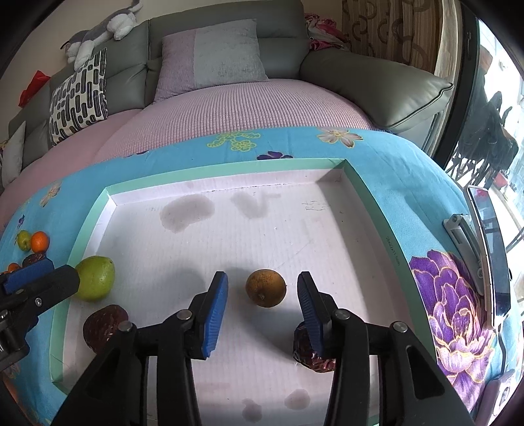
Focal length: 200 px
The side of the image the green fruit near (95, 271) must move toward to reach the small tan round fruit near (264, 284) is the right.
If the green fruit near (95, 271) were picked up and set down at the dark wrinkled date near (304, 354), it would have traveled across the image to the right.
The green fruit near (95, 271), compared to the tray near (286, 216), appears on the left side in the image.
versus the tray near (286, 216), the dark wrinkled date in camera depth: closer
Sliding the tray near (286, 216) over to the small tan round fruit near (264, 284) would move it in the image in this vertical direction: down.
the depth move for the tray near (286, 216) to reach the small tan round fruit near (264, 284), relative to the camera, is closer
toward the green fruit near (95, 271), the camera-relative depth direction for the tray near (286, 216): closer
